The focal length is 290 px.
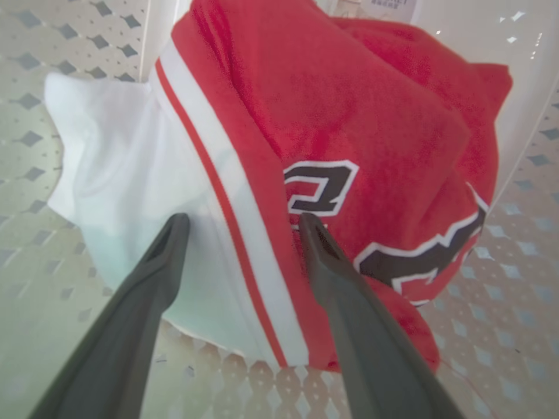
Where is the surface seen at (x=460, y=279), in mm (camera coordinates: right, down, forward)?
(88, 34, 145)

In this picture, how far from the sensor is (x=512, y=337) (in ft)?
0.380

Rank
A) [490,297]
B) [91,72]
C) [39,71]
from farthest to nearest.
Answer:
[490,297] → [91,72] → [39,71]

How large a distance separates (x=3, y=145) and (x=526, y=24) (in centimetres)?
21.9

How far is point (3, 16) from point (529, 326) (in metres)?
0.205

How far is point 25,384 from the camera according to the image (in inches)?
2.98

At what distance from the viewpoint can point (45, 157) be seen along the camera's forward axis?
93 mm

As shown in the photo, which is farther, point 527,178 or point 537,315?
point 527,178

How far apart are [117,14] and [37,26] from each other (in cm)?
3.9

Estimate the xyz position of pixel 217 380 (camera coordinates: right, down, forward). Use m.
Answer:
(-0.025, 0.068, 0.112)

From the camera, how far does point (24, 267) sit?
8.8cm

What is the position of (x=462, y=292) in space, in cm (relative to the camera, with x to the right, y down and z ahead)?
(8.7, 3.9, 14.2)

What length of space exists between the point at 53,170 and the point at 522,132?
206 mm

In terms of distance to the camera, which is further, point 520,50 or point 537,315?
point 520,50

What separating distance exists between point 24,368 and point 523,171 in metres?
0.209

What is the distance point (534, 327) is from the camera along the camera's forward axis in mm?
111

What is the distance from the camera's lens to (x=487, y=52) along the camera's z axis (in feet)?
0.457

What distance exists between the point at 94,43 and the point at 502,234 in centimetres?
19.3

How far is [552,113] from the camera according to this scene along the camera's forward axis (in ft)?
0.426

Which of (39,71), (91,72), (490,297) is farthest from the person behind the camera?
(490,297)

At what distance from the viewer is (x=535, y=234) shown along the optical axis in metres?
0.123

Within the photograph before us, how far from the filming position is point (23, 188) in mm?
88
